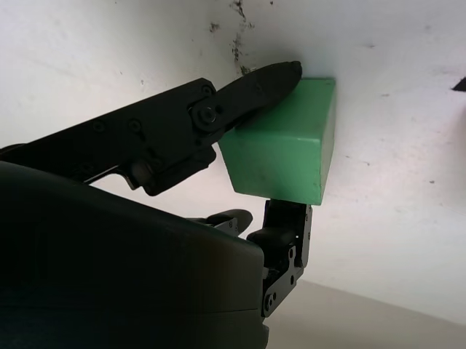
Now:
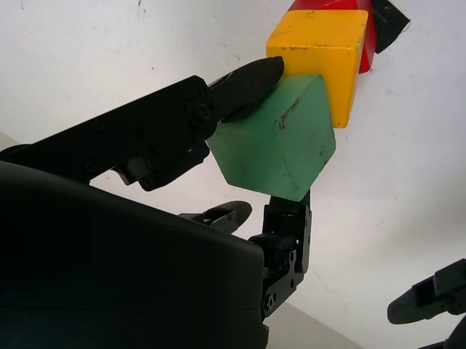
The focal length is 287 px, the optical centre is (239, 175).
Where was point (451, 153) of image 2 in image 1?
out of view
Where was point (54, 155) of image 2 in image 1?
on the gripper
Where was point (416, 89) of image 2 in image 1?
out of view
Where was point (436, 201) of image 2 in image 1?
out of view
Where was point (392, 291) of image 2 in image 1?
out of view
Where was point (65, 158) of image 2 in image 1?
on the gripper
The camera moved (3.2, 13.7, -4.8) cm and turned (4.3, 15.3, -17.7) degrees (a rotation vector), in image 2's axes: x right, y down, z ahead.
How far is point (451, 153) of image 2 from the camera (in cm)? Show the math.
Match in image 1: out of view, so can't triangulate
Depth by eye: about 26.0 cm
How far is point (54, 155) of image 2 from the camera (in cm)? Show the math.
Match in image 1: it moves with the camera, so can't triangulate
Depth by eye: about 6.7 cm
